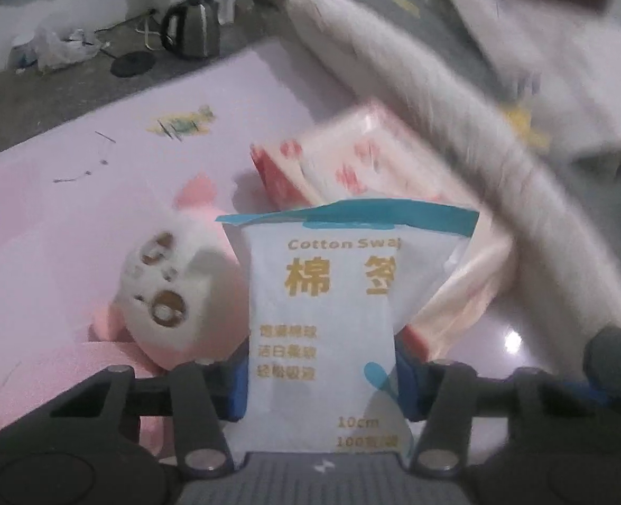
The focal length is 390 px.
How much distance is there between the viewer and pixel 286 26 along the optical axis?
38.0 centimetres

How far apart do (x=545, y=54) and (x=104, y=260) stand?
49.1cm

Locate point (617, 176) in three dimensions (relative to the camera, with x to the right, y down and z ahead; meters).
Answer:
(0.356, -0.088, 0.343)

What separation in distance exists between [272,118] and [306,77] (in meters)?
0.067

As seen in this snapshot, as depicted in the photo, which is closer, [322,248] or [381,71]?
[322,248]

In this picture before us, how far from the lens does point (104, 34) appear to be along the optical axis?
1.200 meters

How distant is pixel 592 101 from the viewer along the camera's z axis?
32.0cm

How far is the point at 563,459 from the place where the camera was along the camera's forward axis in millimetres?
50

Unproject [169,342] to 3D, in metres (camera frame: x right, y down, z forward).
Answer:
(-0.068, 0.043, 0.175)

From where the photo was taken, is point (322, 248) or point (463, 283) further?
point (463, 283)

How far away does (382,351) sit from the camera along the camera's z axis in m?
0.111

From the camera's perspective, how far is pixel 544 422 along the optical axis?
0.061 meters

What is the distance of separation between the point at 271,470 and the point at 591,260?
0.258 m

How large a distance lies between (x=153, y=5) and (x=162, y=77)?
466 mm

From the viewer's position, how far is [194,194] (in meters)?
0.284

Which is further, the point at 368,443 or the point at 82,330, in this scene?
the point at 82,330

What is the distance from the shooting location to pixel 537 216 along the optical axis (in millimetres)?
234

